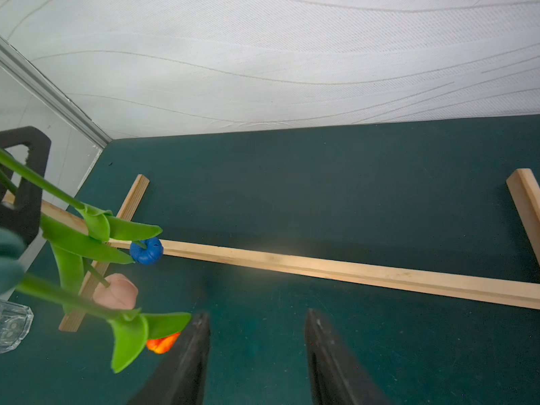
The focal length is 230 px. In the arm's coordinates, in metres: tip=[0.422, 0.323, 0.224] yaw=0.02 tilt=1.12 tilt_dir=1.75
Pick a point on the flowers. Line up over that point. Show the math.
Flowers: at (147, 250)
Spot straight below the gripper: (309, 358)
Offset right in the picture ≈ -0.183 m
Offset up in the picture ≈ 0.106 m
Picture right, in the arm's axes = (cos(yaw), sin(yaw)) = (cos(0.02), sin(0.02)) = (1.000, 0.020)
Picture up, in the arm's axes = (-sin(yaw), cos(yaw)) = (-0.020, 1.000)
Move = offset right * picture right + offset up * picture up = -0.183 * (1.000, 0.020) + 0.106 * (-0.020, 1.000) = (-0.185, 0.102) m
New position = tip + move = (0.422, 0.323) + (-0.185, 0.102) = (0.237, 0.425) m
Distance to move = sqrt((-0.185)^2 + 0.102^2) = 0.211 m
Lined up to begin with (within 0.02 m)? 0.211 >= 0.02, so no
